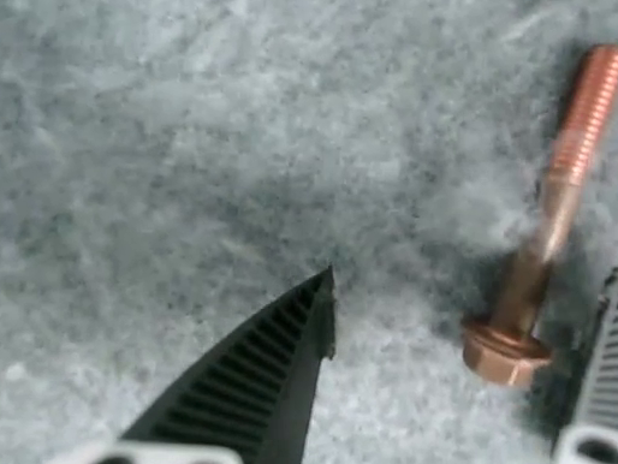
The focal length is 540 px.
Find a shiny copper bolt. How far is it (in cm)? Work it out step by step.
Pixel: (548, 220)
Endpoints: (496, 382), (573, 85)
Size in pixels = sqrt((573 - 496)**2 + (382 - 85)**2) = 307 px
True size ~ 6.5 cm
Depth = focal length * true size / size in pixels = 540 * 6.5 / 307 = 11.4 cm
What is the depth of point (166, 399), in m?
0.088
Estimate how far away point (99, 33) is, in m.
0.118
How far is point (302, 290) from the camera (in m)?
0.114
